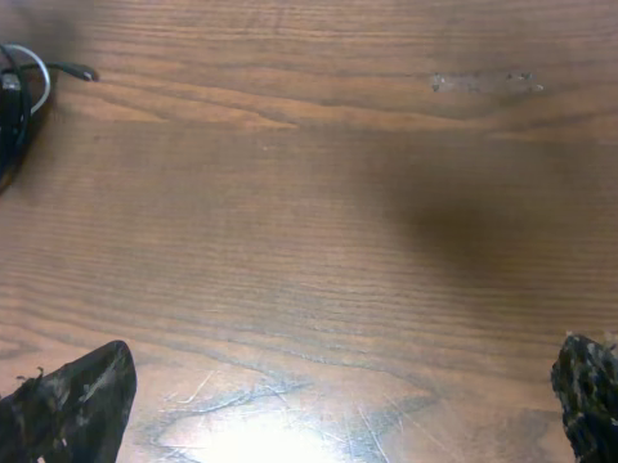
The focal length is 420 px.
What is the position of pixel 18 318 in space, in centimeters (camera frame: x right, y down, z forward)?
(-20.8, 6.3, 31.4)

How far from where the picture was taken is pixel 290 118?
320 millimetres

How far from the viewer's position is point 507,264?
0.268 metres

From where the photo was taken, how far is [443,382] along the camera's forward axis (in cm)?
25.6

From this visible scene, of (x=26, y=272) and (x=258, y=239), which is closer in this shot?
(x=258, y=239)

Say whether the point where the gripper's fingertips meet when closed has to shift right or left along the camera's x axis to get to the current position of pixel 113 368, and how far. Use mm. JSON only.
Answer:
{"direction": "left", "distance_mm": 46}

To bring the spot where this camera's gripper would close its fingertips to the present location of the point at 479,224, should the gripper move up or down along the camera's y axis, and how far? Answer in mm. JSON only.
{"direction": "up", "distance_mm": 39}

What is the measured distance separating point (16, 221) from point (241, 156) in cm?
18.1

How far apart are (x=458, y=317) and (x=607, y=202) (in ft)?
0.421

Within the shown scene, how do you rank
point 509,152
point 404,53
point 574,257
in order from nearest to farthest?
point 574,257, point 509,152, point 404,53

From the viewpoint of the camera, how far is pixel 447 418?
0.251 metres

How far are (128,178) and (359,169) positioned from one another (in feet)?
0.580

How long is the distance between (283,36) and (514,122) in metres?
0.192

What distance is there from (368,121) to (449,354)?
0.174 meters

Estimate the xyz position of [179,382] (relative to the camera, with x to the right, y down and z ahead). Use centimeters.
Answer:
(-8.5, 10.0, 28.3)

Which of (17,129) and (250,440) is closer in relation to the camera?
(250,440)

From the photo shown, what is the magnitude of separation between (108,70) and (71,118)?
0.166 feet

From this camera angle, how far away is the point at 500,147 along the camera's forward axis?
0.946 ft

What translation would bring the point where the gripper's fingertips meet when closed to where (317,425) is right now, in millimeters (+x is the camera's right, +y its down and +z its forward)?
(-1, 87, 167)

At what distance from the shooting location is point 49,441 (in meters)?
0.071

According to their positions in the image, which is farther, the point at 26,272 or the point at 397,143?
the point at 26,272

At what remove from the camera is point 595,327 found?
249 millimetres

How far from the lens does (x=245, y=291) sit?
29.1cm

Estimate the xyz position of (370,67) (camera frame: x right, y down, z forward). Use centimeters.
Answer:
(4.8, -12.7, 32.0)

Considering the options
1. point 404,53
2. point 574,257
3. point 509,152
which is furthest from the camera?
point 404,53

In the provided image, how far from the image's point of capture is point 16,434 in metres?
0.064

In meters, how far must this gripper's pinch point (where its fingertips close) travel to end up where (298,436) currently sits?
0.193
